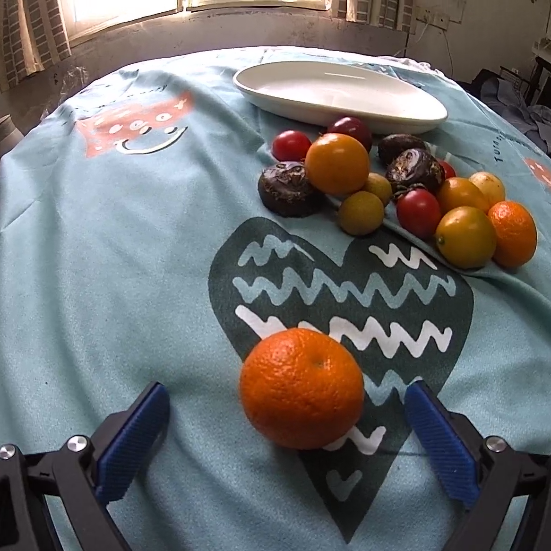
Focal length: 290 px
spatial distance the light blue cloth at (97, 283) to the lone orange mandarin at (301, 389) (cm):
12
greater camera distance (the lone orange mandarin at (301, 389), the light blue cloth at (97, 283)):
light blue cloth
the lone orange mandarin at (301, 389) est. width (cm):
4
